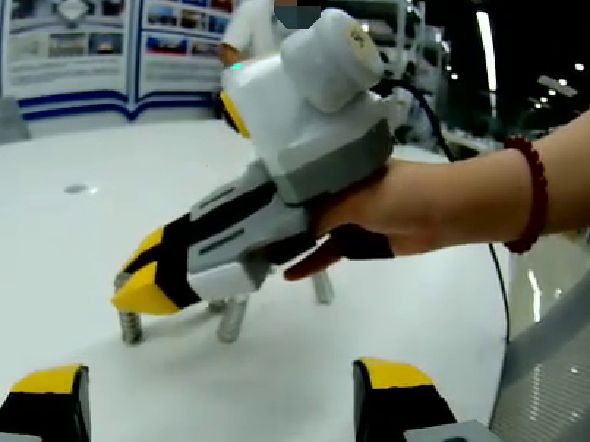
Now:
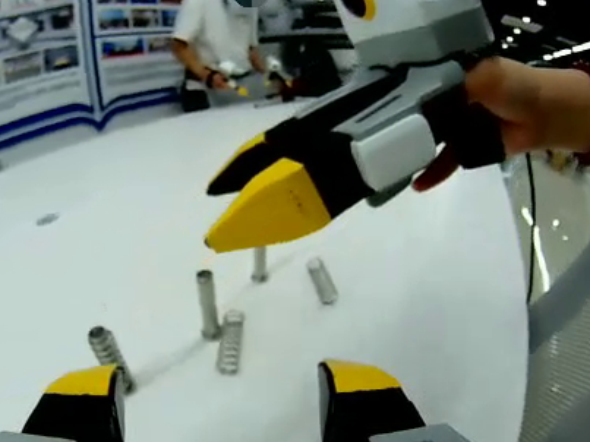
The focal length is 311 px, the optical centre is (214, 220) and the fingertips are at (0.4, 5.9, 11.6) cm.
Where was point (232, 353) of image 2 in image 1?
[233, 326]
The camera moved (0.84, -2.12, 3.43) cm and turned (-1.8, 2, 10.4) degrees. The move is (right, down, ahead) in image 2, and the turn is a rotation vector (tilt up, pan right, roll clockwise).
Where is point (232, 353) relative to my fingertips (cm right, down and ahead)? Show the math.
In image 1: (233, 326)
Lens distortion: too large to triangulate
Depth by eye ≈ 20.3 cm
Right of the camera ≈ 1.3 cm
Down from the camera ≈ 9.2 cm
From the fingertips = (right, down, depth) - fingertips = (1.3, 9.2, 20.3) - (0.4, 5.9, 11.6) = (0.9, 3.3, 8.7) cm
Would the fingertips close on that exact spot? no
